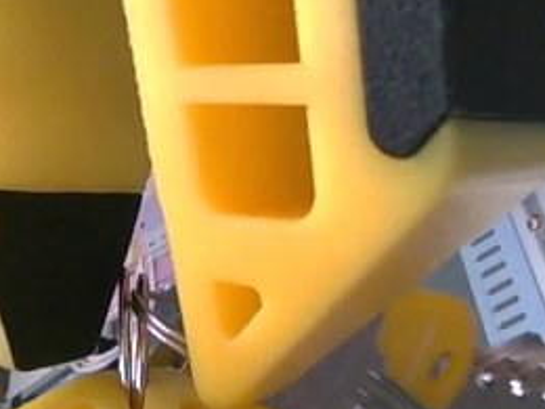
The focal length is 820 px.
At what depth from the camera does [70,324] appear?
0.309 ft

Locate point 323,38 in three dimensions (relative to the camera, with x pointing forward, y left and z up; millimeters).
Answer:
(56, -3, 11)

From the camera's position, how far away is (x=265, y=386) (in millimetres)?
78

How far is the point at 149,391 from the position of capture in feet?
0.281

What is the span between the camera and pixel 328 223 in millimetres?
62

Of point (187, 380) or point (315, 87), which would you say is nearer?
point (315, 87)

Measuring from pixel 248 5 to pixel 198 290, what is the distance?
0.083ft

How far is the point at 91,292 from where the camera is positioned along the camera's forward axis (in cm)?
9.6

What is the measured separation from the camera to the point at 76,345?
0.095m

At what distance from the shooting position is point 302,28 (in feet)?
0.186

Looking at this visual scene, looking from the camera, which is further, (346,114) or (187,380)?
(187,380)

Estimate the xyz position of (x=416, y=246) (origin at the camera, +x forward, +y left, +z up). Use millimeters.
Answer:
(65, -11, -3)

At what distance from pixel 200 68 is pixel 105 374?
4.1 centimetres

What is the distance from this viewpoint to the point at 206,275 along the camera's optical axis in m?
0.071

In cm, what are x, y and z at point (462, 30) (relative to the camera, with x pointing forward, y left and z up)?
(5.4, -1.2, 1.1)

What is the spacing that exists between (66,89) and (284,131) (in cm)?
3.4

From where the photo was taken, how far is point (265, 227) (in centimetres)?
6.6

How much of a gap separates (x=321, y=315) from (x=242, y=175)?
13mm
